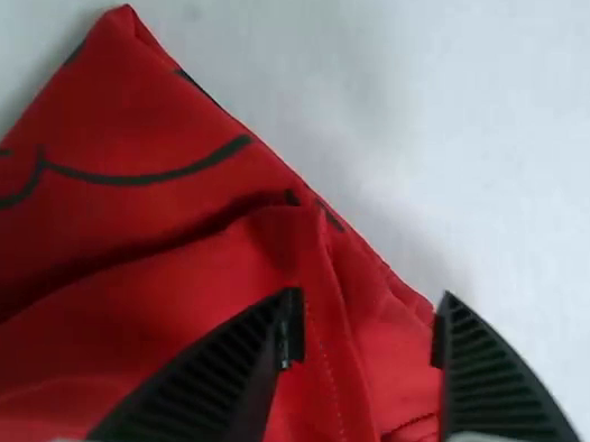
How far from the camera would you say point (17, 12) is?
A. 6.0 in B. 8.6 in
A
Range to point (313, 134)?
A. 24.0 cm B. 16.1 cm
B
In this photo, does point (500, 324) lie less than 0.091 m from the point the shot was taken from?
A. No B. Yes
A
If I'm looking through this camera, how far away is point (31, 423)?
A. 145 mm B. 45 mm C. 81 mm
A
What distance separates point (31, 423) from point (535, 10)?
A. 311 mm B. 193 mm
B
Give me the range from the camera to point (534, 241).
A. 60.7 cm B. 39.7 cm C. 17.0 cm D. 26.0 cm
C
